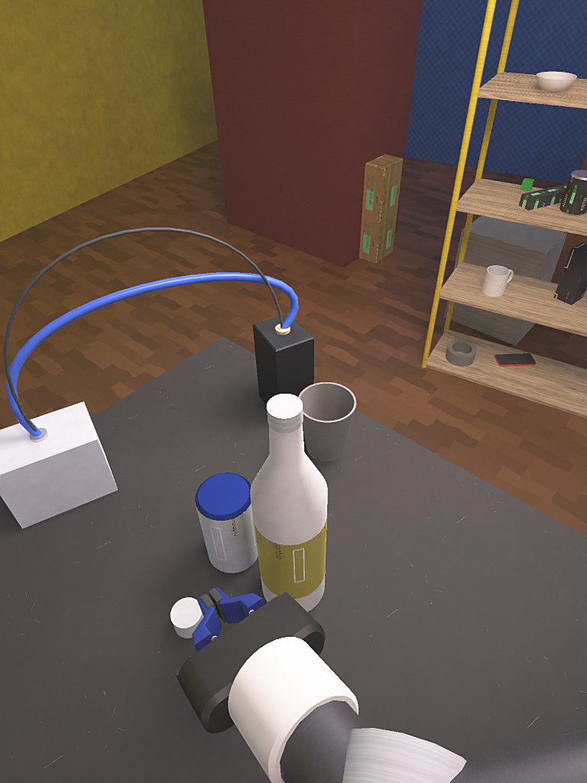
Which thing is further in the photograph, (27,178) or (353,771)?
(27,178)

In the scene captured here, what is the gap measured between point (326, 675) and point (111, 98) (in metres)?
3.758

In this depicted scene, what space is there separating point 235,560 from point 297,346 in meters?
0.307

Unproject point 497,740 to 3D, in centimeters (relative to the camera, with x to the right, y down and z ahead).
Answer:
(20.0, 34.2, 50.9)

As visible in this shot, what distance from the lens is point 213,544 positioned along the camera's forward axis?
1.983ft

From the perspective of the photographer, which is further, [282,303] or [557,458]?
[282,303]

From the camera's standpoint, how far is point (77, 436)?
2.209ft

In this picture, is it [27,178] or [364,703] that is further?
[27,178]

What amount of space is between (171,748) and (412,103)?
3992 mm

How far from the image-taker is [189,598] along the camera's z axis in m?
0.597

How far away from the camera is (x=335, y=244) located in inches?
101.99

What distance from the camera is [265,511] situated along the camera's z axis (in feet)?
1.590

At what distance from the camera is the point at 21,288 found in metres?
2.566

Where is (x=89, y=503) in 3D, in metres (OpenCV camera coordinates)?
(-0.286, 0.157, 0.730)

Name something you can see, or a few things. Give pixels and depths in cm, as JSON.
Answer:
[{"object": "cup", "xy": [326, 407], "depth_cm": 78.7}, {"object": "cap", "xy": [186, 616], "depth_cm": 58.1}]

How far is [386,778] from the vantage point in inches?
10.30

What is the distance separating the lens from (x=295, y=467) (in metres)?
0.464

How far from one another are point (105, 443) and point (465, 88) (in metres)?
3.579
